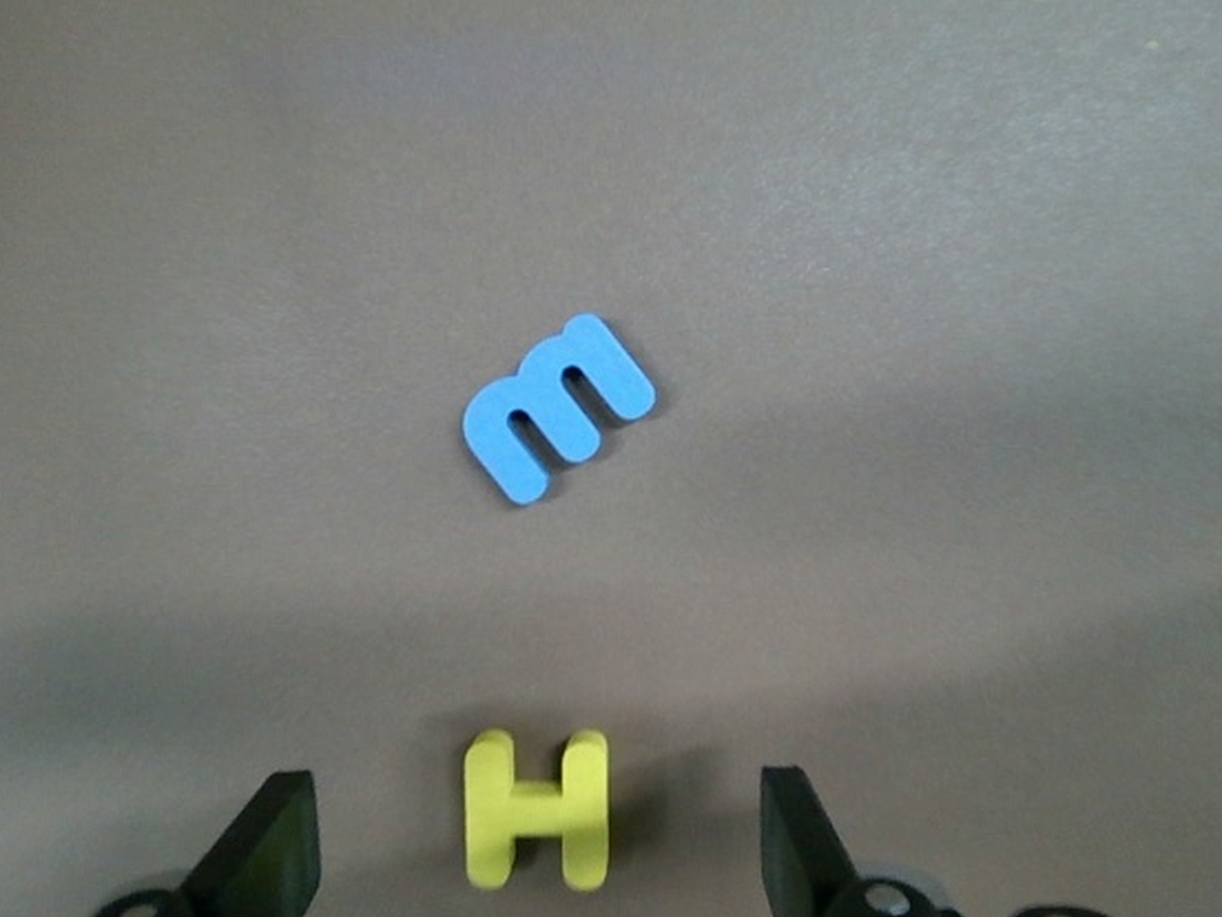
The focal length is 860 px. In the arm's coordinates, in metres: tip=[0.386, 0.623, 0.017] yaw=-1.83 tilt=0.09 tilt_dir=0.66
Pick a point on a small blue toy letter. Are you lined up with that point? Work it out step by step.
Small blue toy letter: pixel (583, 351)
Going straight down, the gripper lands at: (552, 745)
Gap right in the image ≈ 0.009 m
Gap up in the image ≈ 0.084 m
Image right, in the arm's axes = (cos(yaw), sin(yaw)) = (cos(-1.83), sin(-1.83)) = (-0.256, -0.967)
Image up, in the arm's axes = (-sin(yaw), cos(yaw)) = (0.967, -0.256)
Move = gap right × image right + gap up × image up = 0.009 × (-0.256, -0.967) + 0.084 × (0.967, -0.256) = (0.079, -0.030) m
Goal = tip + move = (0.386, 0.623) + (0.079, -0.030) = (0.465, 0.593) m
Distance to move = √(0.079² + (-0.030)²) = 0.085 m
Lined up (within 0.02 m)? 0.085 ≥ 0.02, so no
